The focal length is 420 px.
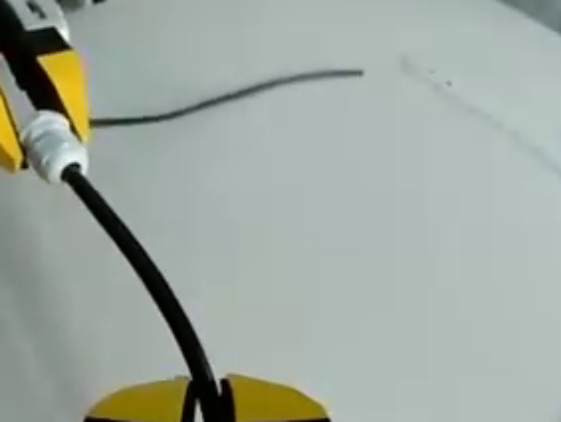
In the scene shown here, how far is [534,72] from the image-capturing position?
1.907 ft

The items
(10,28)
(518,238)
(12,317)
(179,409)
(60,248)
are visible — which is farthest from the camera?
(518,238)

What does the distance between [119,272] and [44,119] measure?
155 millimetres

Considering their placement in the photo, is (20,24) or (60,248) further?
(60,248)

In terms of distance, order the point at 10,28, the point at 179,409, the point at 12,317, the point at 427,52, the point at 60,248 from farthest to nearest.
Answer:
1. the point at 427,52
2. the point at 60,248
3. the point at 12,317
4. the point at 10,28
5. the point at 179,409

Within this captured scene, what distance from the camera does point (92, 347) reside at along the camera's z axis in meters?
0.231

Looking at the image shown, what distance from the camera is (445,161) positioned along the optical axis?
391 millimetres

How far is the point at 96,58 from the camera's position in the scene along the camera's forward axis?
0.464 meters

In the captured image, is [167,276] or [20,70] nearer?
[20,70]

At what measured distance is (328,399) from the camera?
23.1cm

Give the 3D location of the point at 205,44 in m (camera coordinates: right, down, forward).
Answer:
(-0.091, -0.213, 0.503)

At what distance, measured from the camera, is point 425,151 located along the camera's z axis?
39.7 centimetres

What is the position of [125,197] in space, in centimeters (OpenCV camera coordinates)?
(-12.1, -1.0, 31.6)

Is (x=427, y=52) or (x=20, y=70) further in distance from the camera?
(x=427, y=52)

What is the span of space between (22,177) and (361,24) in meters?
0.520

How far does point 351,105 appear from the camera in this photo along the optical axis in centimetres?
43.6

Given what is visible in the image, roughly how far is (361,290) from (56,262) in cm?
21.5

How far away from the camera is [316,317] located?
26.7cm

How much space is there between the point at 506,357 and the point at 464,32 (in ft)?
1.920

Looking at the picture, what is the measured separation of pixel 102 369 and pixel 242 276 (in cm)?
11.1

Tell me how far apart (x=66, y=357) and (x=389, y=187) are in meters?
0.281

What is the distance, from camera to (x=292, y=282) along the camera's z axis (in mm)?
283

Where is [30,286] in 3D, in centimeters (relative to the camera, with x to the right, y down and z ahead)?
(-16.9, 5.6, 25.1)
